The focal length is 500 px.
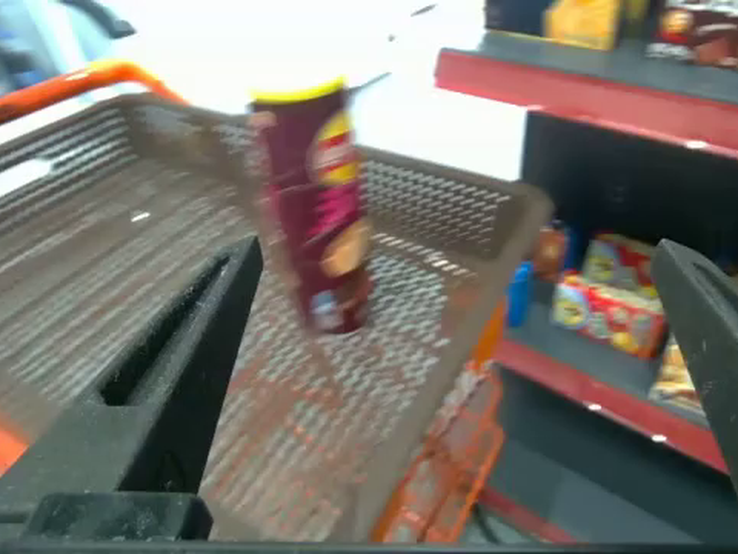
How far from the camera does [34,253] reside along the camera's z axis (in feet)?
1.786

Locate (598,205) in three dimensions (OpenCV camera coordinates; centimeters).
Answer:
(38.0, -11.9, 81.6)

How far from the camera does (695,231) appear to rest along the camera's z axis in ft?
2.386

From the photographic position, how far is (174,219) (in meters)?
0.566

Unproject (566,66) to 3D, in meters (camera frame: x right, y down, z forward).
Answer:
(0.200, -0.213, 0.503)

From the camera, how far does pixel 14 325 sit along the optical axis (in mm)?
481

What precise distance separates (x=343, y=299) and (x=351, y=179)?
0.106 meters

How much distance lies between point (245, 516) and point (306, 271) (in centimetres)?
17.4

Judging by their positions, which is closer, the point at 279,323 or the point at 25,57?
the point at 279,323

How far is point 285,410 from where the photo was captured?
39.7cm

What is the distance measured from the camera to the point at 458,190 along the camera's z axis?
18.72 inches

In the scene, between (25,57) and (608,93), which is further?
(25,57)

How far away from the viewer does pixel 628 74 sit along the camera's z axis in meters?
0.485

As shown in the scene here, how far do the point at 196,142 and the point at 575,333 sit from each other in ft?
2.004

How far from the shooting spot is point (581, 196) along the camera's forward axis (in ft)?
2.707

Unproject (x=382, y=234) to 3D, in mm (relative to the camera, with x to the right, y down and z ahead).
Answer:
(15, -44, 527)

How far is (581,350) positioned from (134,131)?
686 mm

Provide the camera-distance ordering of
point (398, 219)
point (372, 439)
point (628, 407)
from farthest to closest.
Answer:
point (628, 407)
point (398, 219)
point (372, 439)

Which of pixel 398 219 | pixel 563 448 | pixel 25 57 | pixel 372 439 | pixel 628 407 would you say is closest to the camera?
pixel 372 439

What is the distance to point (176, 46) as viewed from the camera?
1607 mm

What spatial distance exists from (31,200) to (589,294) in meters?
0.712

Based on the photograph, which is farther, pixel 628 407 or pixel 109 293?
pixel 628 407

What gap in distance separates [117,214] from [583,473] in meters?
0.916
